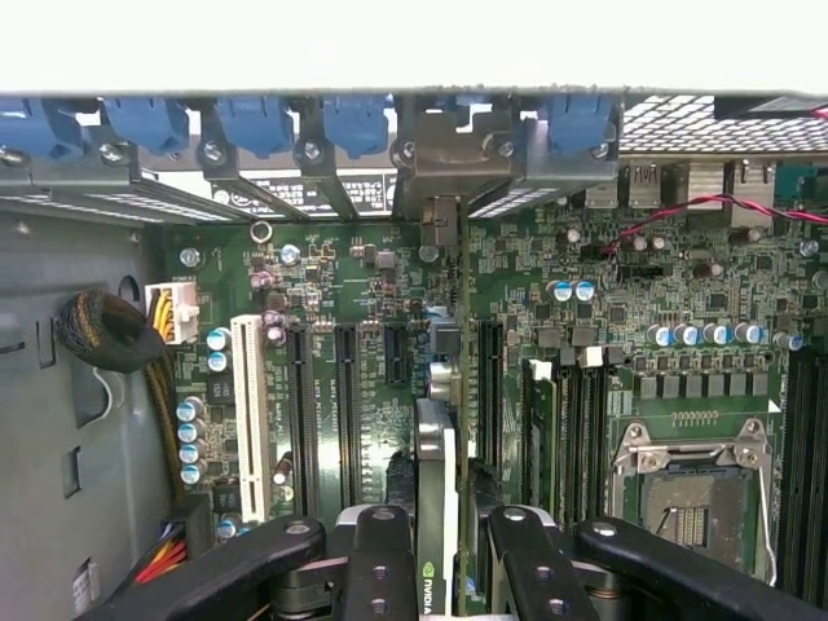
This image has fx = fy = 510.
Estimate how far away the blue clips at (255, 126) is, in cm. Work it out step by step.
Real span ~ 1.3 cm
Edge pixels: (222, 128), (292, 125)
Span in the image = sqrt((292 - 222)**2 + (128 - 125)**2) = 70 px
Depth = focal length * real span / span in the image = 510 * 1.3 / 70 = 9.5 cm
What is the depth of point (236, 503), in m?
0.222
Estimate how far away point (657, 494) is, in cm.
23.2
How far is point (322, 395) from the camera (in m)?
0.222
